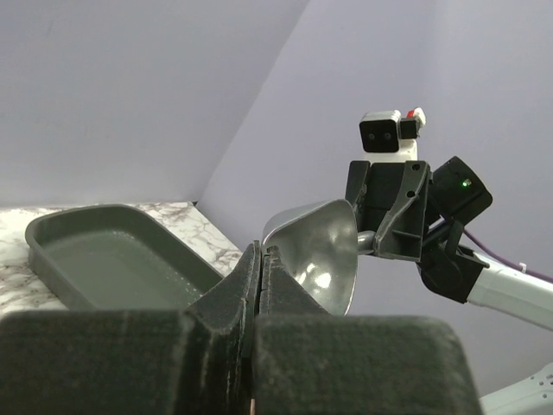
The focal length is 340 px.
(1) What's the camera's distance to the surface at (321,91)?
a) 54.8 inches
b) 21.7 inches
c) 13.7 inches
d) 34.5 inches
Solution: d) 34.5 inches
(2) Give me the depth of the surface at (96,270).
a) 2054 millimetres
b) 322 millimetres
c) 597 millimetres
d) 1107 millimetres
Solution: c) 597 millimetres
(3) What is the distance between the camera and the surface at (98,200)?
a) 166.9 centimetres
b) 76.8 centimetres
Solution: b) 76.8 centimetres
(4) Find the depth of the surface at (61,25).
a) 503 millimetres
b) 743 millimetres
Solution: a) 503 millimetres
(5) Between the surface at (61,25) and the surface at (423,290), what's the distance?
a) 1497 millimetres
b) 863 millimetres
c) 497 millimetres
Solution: b) 863 millimetres
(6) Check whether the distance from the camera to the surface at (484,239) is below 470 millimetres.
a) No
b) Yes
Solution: a) No
